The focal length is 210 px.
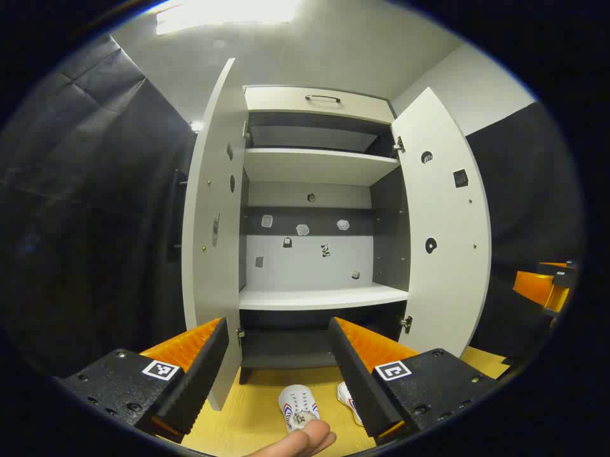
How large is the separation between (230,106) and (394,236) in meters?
0.574

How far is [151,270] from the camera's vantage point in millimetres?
679

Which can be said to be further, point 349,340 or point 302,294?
point 302,294

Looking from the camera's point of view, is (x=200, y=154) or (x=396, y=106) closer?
(x=200, y=154)

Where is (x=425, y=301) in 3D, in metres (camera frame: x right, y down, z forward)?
(0.290, 0.191, 0.389)

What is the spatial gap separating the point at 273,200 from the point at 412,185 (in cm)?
46.4

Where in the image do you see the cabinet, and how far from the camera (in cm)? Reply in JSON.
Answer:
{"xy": [318, 222], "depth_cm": 72.5}

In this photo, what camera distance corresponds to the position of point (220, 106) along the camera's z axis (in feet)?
0.805

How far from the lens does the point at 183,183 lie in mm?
937

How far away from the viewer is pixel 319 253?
0.719m

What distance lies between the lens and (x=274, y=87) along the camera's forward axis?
0.522 meters

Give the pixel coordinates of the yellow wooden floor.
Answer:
(254, 412)

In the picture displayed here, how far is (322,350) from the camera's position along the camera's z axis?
47.6 centimetres

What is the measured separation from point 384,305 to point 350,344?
1.893 ft

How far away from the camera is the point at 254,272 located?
681 mm

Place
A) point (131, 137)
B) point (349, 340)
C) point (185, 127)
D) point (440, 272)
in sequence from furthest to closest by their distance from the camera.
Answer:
point (185, 127) → point (131, 137) → point (440, 272) → point (349, 340)

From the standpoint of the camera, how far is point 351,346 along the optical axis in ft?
0.328

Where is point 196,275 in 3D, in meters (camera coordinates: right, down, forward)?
(-0.113, 0.057, 0.186)

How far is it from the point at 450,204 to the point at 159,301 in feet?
3.621
